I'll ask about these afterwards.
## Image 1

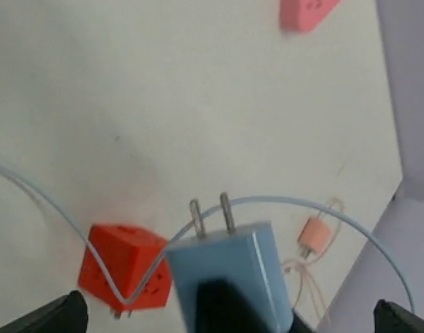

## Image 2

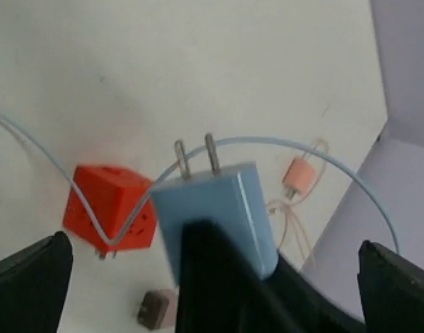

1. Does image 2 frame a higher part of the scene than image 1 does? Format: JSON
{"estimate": "no"}
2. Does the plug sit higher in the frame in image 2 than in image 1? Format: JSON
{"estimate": "yes"}
